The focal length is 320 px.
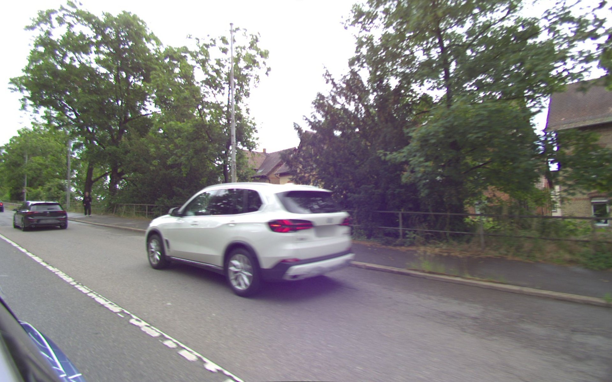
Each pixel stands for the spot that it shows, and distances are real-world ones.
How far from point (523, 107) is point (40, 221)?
18350 mm

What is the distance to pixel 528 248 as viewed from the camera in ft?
23.0

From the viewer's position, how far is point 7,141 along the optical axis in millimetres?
57290

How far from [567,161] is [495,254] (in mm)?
2623

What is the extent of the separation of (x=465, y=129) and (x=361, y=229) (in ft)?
14.9

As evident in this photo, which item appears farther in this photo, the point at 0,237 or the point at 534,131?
the point at 0,237

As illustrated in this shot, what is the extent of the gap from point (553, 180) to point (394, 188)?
3.54m

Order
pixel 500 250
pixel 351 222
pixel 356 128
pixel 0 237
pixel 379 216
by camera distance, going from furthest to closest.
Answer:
pixel 0 237, pixel 356 128, pixel 500 250, pixel 379 216, pixel 351 222

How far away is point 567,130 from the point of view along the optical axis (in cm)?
776

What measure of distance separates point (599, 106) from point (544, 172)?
24497 millimetres

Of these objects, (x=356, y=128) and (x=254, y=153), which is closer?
(x=356, y=128)

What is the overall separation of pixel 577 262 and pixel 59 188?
4625cm

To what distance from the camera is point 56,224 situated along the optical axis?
14725mm

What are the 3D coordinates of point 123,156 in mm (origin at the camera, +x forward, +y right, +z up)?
(24194, -13543, 2504)

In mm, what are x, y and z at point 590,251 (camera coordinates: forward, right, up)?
(6367, 5792, -1191)

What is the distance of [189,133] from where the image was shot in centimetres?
1822

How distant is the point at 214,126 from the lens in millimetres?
16255

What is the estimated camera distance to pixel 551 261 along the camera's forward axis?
20.9 ft

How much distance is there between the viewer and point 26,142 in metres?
51.8

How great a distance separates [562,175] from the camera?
7.13m

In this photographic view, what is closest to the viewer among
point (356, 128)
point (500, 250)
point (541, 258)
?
point (541, 258)

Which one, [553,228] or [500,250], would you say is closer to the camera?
[500,250]

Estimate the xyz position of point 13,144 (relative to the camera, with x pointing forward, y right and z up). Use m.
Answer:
(58.39, -52.89, 8.13)
